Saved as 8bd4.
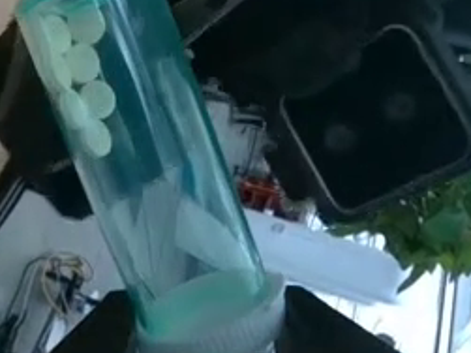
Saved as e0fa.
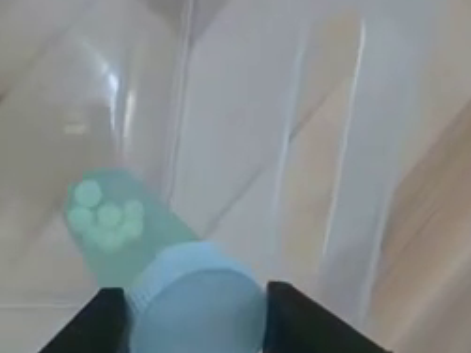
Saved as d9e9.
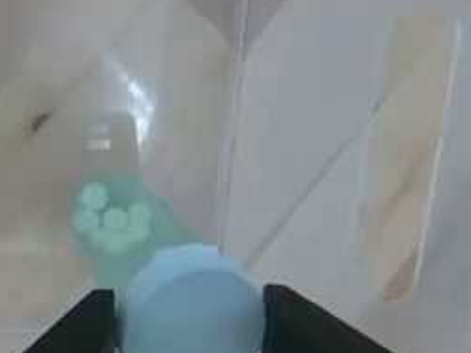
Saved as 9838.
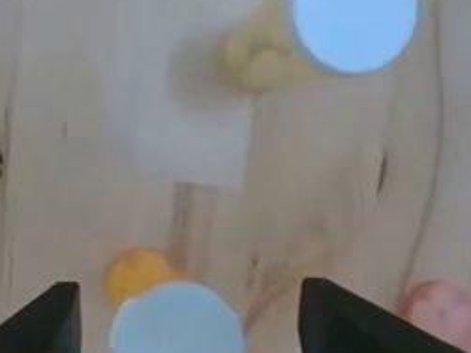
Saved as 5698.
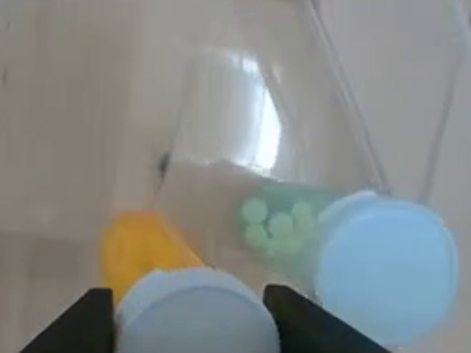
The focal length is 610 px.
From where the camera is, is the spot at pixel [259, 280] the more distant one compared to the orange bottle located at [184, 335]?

yes

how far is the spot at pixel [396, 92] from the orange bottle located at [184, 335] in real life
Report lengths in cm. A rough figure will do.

11 cm

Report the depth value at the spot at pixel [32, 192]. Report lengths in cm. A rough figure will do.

16 cm

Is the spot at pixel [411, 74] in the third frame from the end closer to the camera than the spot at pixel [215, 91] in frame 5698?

no

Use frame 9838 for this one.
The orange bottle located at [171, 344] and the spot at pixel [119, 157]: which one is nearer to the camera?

the orange bottle located at [171, 344]

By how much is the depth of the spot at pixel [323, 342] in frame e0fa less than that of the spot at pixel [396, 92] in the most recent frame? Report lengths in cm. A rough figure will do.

10 cm

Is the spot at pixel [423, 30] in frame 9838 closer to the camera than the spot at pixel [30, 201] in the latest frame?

no

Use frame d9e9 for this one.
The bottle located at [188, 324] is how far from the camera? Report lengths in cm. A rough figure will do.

10 cm

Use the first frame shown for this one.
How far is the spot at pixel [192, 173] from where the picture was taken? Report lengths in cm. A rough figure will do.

10 cm

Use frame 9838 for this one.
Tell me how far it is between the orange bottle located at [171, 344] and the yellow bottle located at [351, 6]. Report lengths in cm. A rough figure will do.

8 cm

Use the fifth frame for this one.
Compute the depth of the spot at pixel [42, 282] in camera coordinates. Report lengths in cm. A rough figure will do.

16 cm

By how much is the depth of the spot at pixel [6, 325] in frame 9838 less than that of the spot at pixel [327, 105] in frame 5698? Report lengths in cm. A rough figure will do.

9 cm

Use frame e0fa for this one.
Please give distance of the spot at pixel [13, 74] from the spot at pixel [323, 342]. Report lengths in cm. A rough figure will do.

12 cm

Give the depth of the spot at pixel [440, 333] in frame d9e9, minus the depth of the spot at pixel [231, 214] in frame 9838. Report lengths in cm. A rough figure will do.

3 cm

